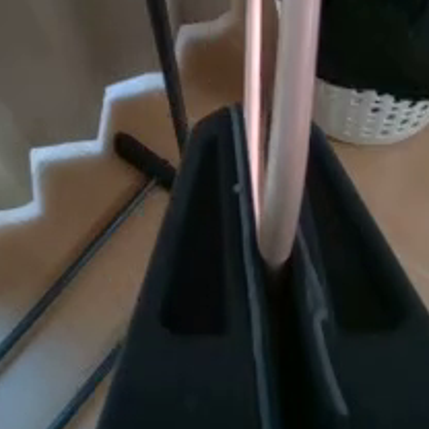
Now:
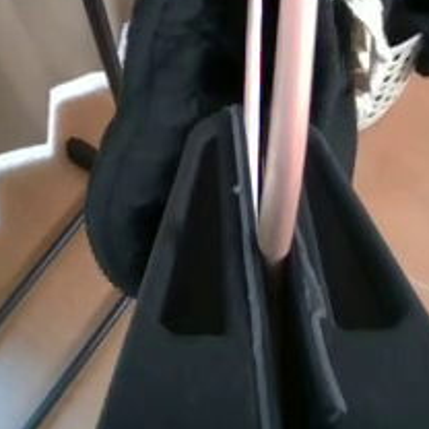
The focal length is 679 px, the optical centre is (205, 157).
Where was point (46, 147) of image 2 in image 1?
[96, 141]
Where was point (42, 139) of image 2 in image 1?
[93, 133]
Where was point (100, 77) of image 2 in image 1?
[156, 78]
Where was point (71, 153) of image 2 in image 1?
[119, 148]
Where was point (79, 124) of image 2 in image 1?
[130, 121]
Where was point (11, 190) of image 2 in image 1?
[59, 181]
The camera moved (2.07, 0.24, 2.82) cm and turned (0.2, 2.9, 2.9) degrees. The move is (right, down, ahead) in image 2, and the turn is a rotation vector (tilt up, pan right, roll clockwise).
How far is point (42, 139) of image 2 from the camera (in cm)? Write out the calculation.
Match in image 1: (93, 133)
Lens distortion: small
Without the rotation = (93, 133) rotated by (-0.2, -2.9, -2.9) degrees = (56, 142)
Shift in x = 56 - 42 = 14 px
Pixels from centre = 56 - 205 = -149 px
Depth = (focal length · move right - pixels from centre · move ahead) / shift = (679 · 2.07 - (-149) · 2.82) / 14 = (1405.53 - (-420.18)) / 14 = 1825.71 / 14 = 130.4 cm
